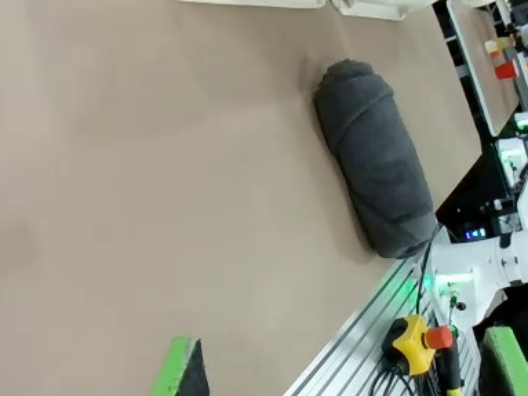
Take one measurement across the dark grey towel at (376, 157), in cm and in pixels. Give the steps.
Actual size ~ 7.8 cm
Edge pixels: (342, 172), (413, 143)
Size in pixels = sqrt((413 - 342)**2 + (172 - 143)**2) = 77 px
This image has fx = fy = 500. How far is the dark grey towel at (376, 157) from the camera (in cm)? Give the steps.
Distance from the camera = focal length * actual size / size in pixels = 500 * 7.8 / 77 = 50.6 cm
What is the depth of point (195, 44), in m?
0.37
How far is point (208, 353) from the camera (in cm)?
31.0
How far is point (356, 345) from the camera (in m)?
0.74
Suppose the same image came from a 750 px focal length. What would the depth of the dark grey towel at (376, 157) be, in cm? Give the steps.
Distance from the camera = focal length * actual size / size in pixels = 750 * 7.8 / 77 = 76.0 cm
